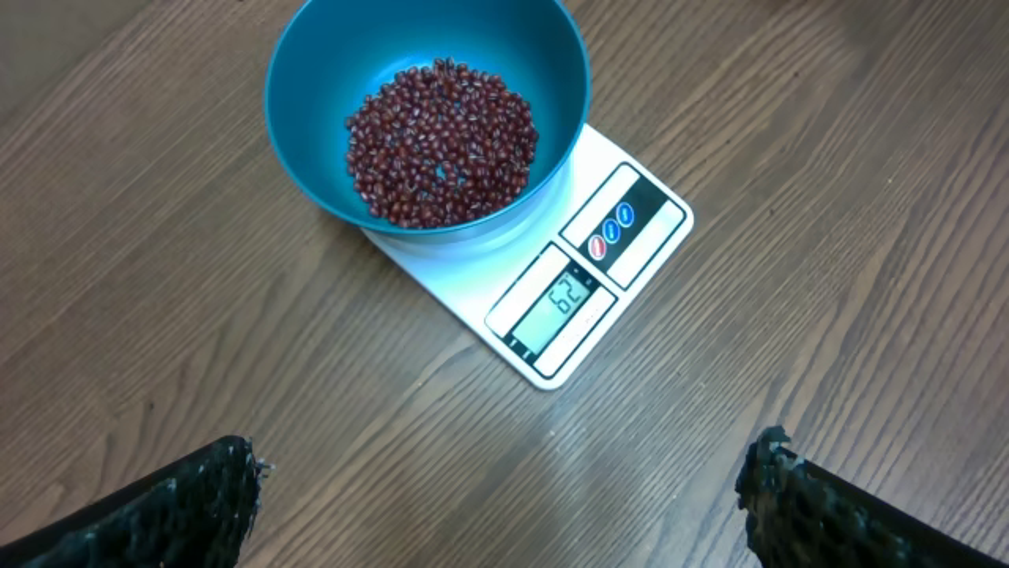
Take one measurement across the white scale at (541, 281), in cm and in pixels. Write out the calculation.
Real span: about 15.0 cm
Opposite edges: (457, 315), (610, 142)
Span in the image = sqrt((610 - 457)^2 + (315 - 142)^2) = 231 px
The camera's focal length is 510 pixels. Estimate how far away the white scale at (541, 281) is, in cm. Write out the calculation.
Distance from the camera = focal length * real span / span in the image = 510 * 15.0 / 231 = 33.1 cm
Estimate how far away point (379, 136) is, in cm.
31.5
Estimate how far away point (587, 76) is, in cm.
25.6
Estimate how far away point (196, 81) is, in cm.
38.5
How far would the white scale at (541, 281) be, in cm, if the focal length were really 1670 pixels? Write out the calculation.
Distance from the camera = focal length * real span / span in the image = 1670 * 15.0 / 231 = 108.4 cm
